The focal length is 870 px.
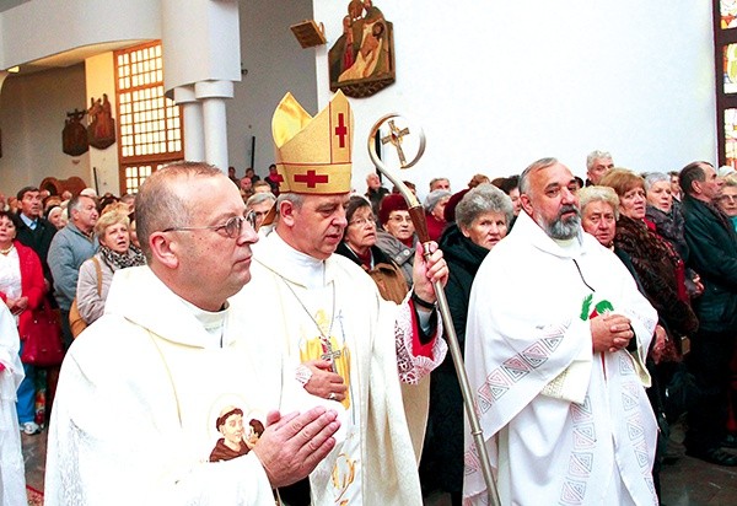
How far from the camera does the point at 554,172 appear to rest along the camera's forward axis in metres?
3.79

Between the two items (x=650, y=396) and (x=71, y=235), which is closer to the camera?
(x=650, y=396)

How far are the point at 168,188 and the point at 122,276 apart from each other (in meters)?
0.30

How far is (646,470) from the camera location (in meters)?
3.64

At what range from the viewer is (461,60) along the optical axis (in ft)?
36.6

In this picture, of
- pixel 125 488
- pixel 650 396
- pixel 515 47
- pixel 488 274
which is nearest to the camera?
pixel 125 488

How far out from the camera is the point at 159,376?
2.08 meters

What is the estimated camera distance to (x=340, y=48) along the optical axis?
12055 millimetres

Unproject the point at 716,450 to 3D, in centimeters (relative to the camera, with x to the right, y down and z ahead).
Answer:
(233, 132, 585)

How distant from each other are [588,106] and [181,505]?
947 centimetres

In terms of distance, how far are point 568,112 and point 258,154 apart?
33.9 ft

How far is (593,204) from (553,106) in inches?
248

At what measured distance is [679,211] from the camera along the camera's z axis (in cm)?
629

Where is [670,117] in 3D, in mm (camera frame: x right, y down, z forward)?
(3822, -1720, 11070)

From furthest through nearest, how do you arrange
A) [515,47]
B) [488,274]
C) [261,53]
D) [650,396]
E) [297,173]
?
[261,53]
[515,47]
[650,396]
[488,274]
[297,173]

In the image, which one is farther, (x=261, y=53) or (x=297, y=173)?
(x=261, y=53)

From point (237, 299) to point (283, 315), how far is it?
19 cm

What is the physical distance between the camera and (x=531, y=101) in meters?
10.8

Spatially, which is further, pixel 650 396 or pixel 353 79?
pixel 353 79

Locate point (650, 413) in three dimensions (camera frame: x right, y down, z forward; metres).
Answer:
(1.23, 0.70, 3.80)

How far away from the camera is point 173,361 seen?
7.01ft

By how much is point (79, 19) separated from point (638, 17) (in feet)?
37.2

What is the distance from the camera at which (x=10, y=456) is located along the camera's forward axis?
4.31 metres
